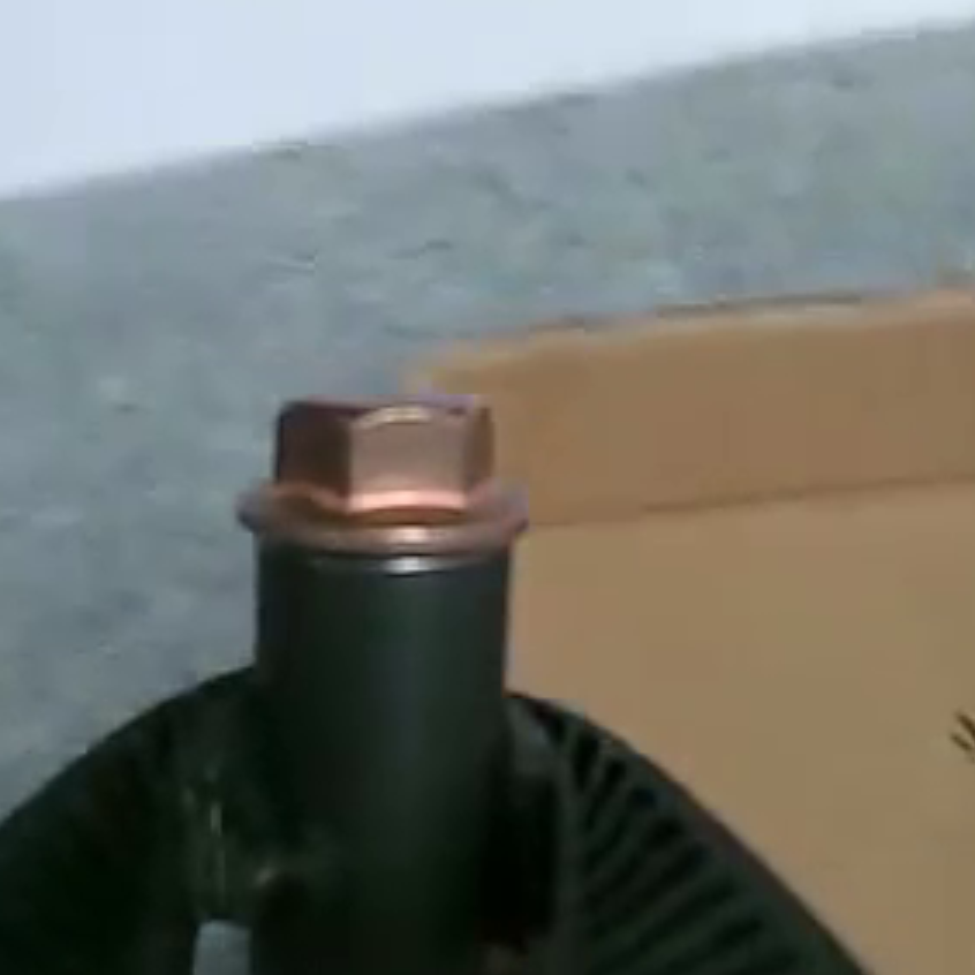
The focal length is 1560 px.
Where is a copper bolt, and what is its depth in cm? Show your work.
Position in the image: (375, 475)
Edge pixels: (383, 399), (383, 551)
Apparent size = 551 - 399 = 152 px
Actual size ≈ 1.0 cm
Distance = focal length · actual size / apparent size = 1560 · 1.0 / 152 = 10.3 cm
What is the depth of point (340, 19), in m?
0.396
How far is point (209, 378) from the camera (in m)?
0.334
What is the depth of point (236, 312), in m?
0.353
